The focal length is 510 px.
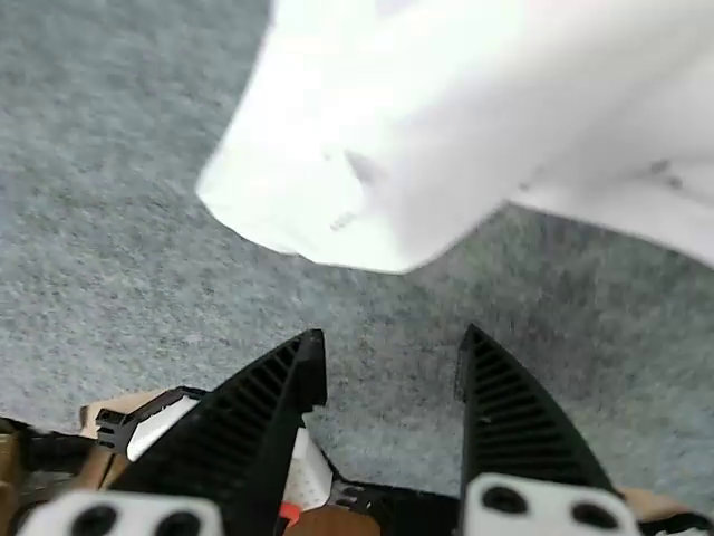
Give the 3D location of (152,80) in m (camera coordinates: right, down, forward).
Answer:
(-0.054, -0.051, 0.143)

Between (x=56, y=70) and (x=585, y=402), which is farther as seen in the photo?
(x=585, y=402)

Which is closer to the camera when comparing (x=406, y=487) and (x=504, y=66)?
(x=504, y=66)

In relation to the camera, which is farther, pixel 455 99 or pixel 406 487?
pixel 406 487

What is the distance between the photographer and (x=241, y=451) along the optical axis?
0.089m

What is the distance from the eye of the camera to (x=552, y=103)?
13.1cm

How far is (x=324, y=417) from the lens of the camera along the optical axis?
246 millimetres

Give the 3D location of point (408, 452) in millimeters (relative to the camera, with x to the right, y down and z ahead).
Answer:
(33, 97, 260)

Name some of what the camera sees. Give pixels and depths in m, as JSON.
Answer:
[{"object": "shirt", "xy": [446, 134], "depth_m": 0.140}]

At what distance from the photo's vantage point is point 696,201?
0.146 meters

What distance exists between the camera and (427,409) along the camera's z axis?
0.766 feet

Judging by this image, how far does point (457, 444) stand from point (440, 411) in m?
0.030

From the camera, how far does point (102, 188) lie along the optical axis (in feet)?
0.559

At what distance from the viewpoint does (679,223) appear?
5.98 inches

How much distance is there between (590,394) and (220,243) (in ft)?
0.534

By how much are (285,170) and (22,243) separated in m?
0.113

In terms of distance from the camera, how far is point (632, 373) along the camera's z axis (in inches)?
7.92

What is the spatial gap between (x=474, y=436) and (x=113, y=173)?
5.42 inches
